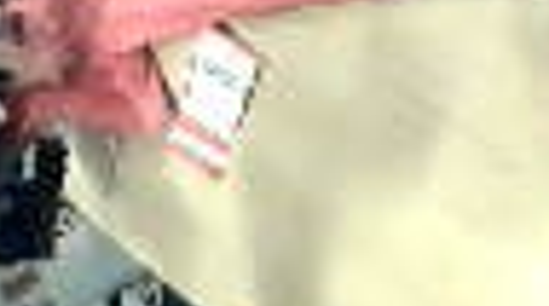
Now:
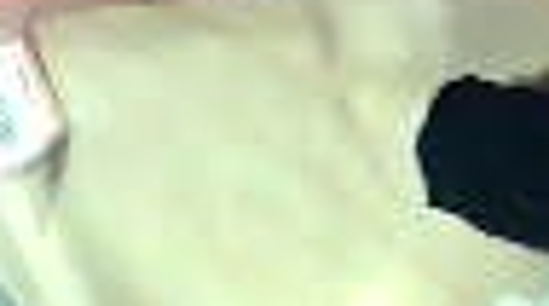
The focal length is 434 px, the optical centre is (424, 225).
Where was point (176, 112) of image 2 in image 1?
[336, 61]
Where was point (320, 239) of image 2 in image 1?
[408, 106]
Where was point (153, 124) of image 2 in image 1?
[321, 69]
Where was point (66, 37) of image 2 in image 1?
[266, 29]
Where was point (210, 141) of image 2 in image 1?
[355, 72]
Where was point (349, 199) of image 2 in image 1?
[421, 84]
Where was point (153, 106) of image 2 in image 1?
[322, 61]
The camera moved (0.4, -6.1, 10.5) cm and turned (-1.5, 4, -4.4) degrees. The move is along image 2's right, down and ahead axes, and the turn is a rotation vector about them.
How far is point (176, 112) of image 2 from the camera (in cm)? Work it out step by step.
Match in image 1: (336, 61)
Lens distortion: too large to triangulate
Depth by eye ≈ 8.1 cm
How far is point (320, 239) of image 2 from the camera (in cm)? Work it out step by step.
Match in image 1: (408, 106)
Lens distortion: small
Corrected for the turn = (408, 106) rotated by (1.5, -4, 4.4) degrees = (387, 91)
Shift in y = 91 − 239 = -148 px
Pixels from centre = 91 − 225 = -134 px
Depth = (focal length × move down − pixels from centre × move ahead) ÷ shift = (434 × (-6.1) − (-134) × 10.5) ÷ (-148) = (-2647.4 − (-1407)) ÷ (-148) = -1240.4 ÷ (-148) = 8.4 cm
